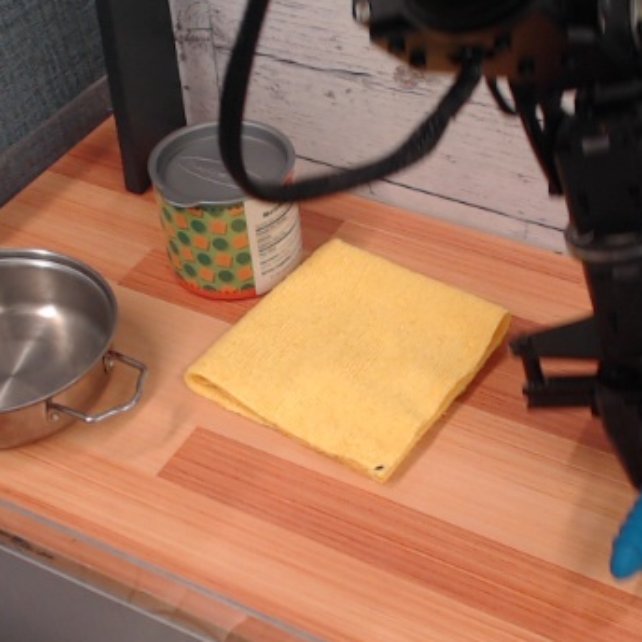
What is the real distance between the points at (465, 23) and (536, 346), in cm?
16.4
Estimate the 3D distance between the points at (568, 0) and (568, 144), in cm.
6.2
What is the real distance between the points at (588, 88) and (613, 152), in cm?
2.3
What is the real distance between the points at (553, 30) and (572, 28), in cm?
1.1
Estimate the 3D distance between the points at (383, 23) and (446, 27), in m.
0.019
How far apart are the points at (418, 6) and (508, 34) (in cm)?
2.2
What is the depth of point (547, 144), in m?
0.361
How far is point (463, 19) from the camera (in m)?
0.262
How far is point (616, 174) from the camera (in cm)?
34.6
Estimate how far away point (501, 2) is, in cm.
25.8
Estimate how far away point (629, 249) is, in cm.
35.2
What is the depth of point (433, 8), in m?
0.264
